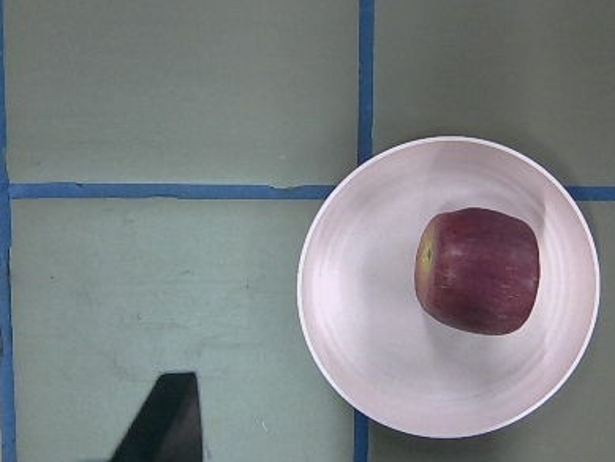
the depth at the point at (565,339)? A rough figure will do. Tell me briefly.
The point at (565,339) has a depth from the camera of 0.48 meters.
Could you estimate how far the point at (340,451) is from the camera? A rough figure will do. Tell me briefly.
Seen from the camera, the point at (340,451) lies at a depth of 0.52 meters.
Does the point at (233,295) sit beyond the 0.77 meters mark from the camera? True or false?
false
How far away does the point at (609,382) sit from the point where this was shot? A rough figure will do. Tell me briefly.
The distance between the lens and the point at (609,382) is 0.51 meters.
What's the camera's distance to the point at (304,252)? A rough figure will do. Tell me briefly.
The z-distance from the camera to the point at (304,252) is 0.47 meters.
